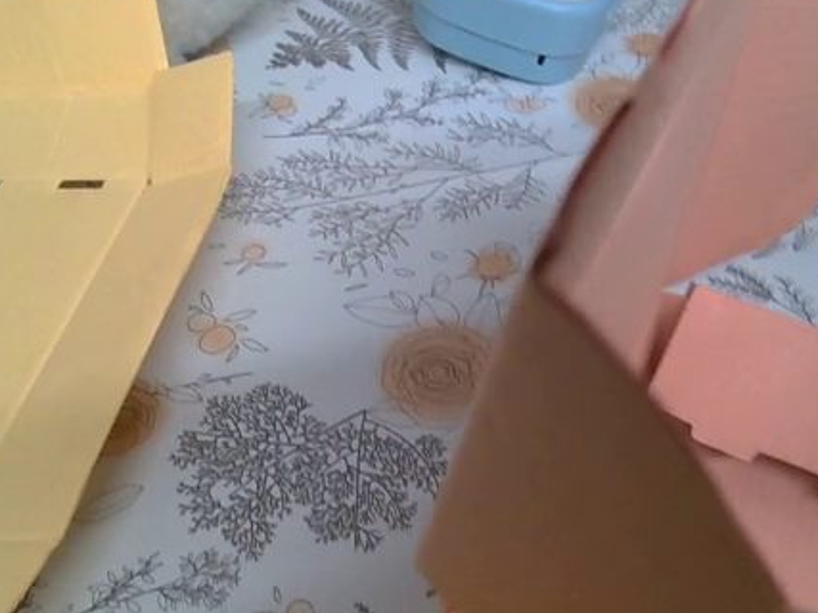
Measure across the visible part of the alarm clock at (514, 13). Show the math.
Real size ≈ 8.8 cm
Edge pixels: (414, 13), (610, 13)
Apparent size = 610 - 414 = 196 px
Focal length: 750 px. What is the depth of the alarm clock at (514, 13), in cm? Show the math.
Depth = focal length * real size / apparent size = 750 * 8.8 / 196 = 33.7 cm
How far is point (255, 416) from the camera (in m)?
0.239
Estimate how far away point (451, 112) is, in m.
0.333
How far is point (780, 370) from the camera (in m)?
0.210
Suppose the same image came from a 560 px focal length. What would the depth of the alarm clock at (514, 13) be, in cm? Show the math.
Depth = focal length * real size / apparent size = 560 * 8.8 / 196 = 25.1 cm
